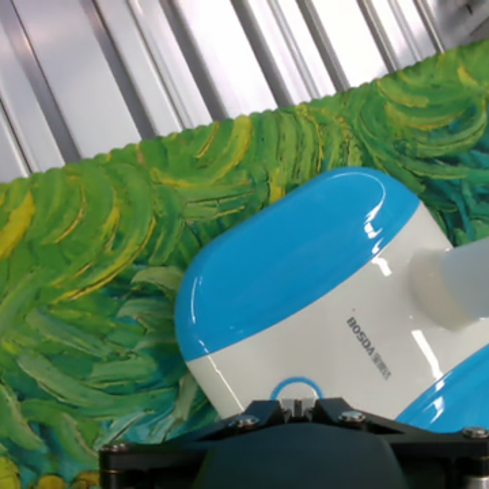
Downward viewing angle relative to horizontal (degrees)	71°
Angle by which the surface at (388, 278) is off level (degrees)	6°
